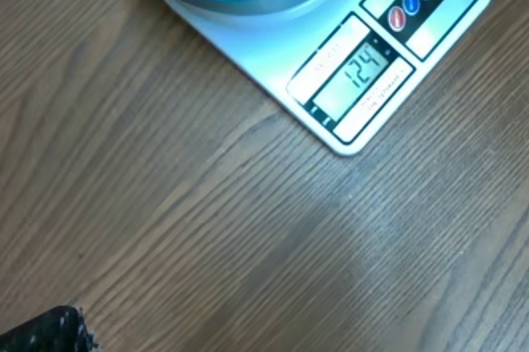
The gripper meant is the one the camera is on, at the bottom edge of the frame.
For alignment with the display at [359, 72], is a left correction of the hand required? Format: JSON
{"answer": false}
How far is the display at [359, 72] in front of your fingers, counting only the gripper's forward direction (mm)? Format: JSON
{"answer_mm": 247}
